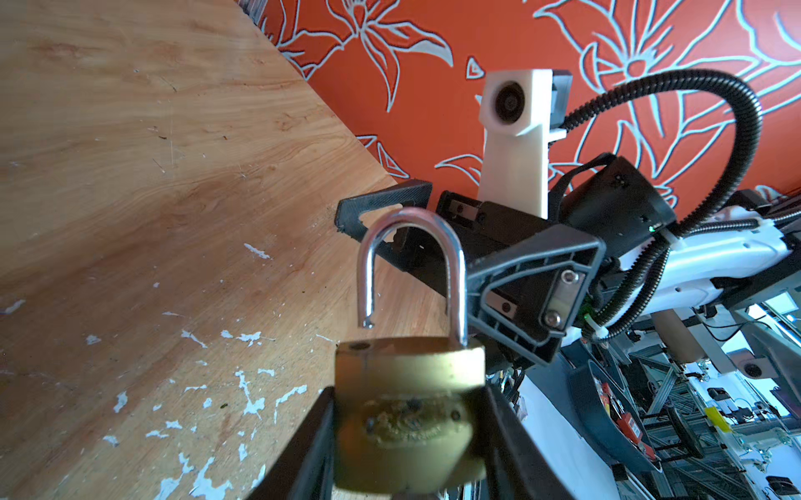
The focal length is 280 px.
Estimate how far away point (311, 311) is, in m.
0.319
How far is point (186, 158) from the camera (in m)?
0.311
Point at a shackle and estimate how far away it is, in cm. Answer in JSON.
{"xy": [410, 216], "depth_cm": 9.7}
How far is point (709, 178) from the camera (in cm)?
54.5
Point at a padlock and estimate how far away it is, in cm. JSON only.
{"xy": [407, 384], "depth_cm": 8.2}
